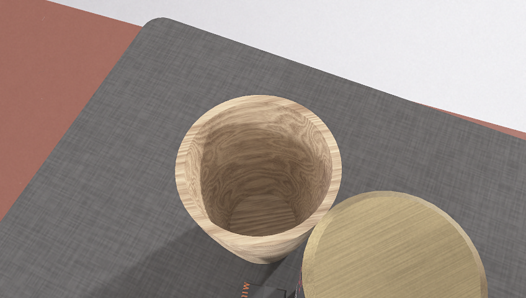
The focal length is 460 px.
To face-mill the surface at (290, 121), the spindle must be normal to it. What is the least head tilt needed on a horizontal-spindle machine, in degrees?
Approx. 5°

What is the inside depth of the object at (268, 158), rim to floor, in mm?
Approx. 88 millimeters

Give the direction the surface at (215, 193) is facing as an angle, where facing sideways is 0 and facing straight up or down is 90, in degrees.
Approx. 10°

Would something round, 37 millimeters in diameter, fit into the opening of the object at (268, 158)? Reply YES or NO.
YES

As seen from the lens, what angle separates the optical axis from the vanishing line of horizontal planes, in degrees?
Approx. 63°

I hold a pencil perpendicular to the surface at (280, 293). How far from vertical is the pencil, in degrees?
Approx. 1°

